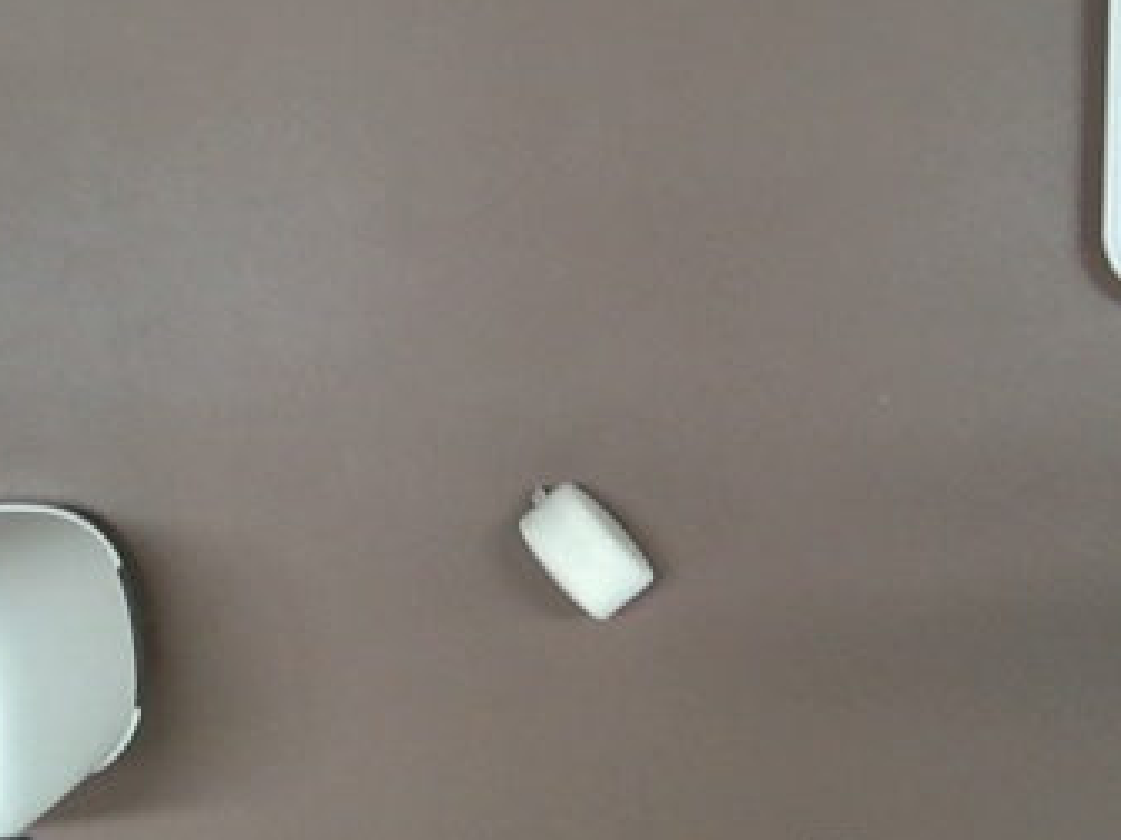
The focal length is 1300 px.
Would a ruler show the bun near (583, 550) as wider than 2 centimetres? yes
